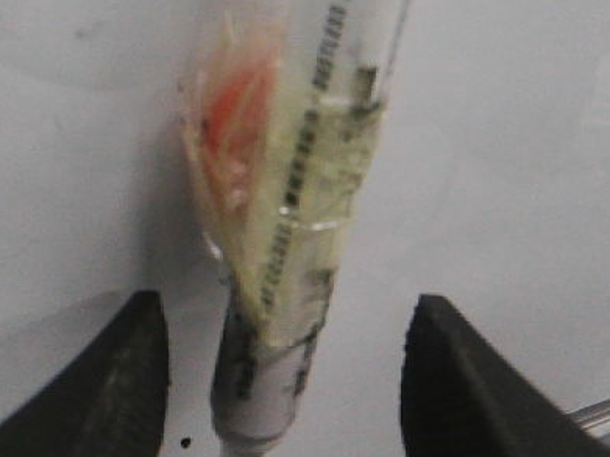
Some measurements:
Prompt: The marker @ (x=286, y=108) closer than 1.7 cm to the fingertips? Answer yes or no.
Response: no

